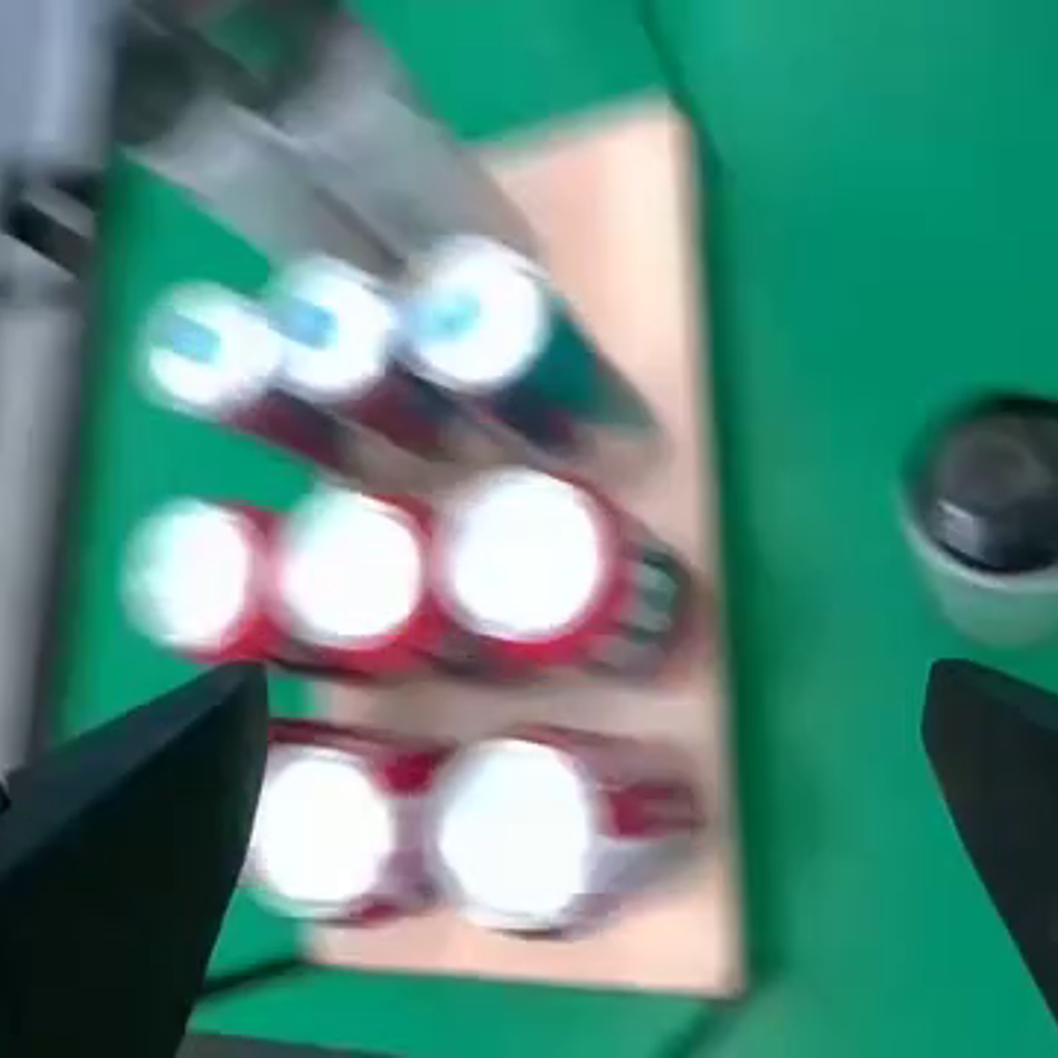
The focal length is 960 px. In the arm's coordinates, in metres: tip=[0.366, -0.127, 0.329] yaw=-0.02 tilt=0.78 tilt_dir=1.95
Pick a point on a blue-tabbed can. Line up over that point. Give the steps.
Blue-tabbed can: pixel (498, 348)
Spot straight below the gripper: (819, 835)
Gap right in the image ≈ -0.068 m
Gap up in the image ≈ 0.138 m
Image right, in the arm's axes = (cos(yaw), sin(yaw)) = (cos(-0.02), sin(-0.02)) = (1.000, -0.020)
Image up, in the arm's axes = (-sin(yaw), cos(yaw)) = (0.020, 1.000)
Move = gap right * image right + gap up * image up = -0.068 * (1.000, -0.020) + 0.138 * (0.020, 1.000) = (-0.065, 0.139) m
New position = tip + move = (0.366, -0.127) + (-0.065, 0.139) = (0.301, 0.012) m
Length of the move = sqrt((-0.065)^2 + 0.139^2) = 0.153 m
Already lined up (within 0.02 m)? 0.153 >= 0.02, so no
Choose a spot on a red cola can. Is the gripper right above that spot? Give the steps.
Red cola can: pixel (571, 809)
Spot straight below the gripper: (819, 835)
Gap right in the image ≈ -0.055 m
Gap up in the image ≈ 0.001 m
Image right, in the arm's axes = (cos(yaw), sin(yaw)) = (cos(-0.02), sin(-0.02)) = (1.000, -0.020)
Image up, in the arm's axes = (-sin(yaw), cos(yaw)) = (0.020, 1.000)
Move = gap right * image right + gap up * image up = -0.055 * (1.000, -0.020) + 0.001 * (0.020, 1.000) = (-0.055, 0.002) m
New position = tip + move = (0.366, -0.127) + (-0.055, 0.002) = (0.311, -0.125) m
Length of the move = sqrt((-0.055)^2 + 0.002^2) = 0.055 m
Lined up (within 0.02 m)? 0.055 >= 0.02, so no
